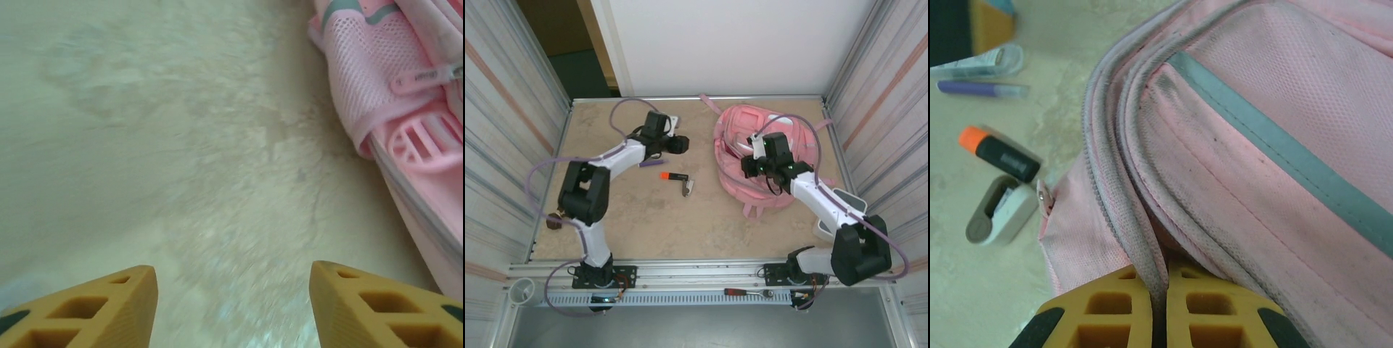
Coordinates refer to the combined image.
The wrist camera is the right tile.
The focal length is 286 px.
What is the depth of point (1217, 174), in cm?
11.0
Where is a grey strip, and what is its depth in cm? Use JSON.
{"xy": [1277, 152], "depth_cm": 11.9}
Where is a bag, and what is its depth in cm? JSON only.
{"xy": [1256, 145], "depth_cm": 11.8}
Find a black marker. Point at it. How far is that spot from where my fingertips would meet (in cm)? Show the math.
Where the fingertips would meet: pixel (1162, 275), depth: about 9.4 cm
Black marker: pixel (999, 153), depth: about 29.1 cm
Forward = object depth - fingertip depth = 29.1 - 9.4 = 19.7 cm
Right of the fingertips: about -16.6 cm
Down from the fingertips: about -5.3 cm
Distance = sqrt(forward^2 + right^2 + down^2) = sqrt(19.7^2 + (-16.6)^2 + (-5.3)^2) = 26.3 cm
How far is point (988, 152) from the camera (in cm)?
29.4
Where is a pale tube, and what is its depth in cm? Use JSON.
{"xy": [973, 63], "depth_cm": 33.8}
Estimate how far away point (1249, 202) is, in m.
0.112
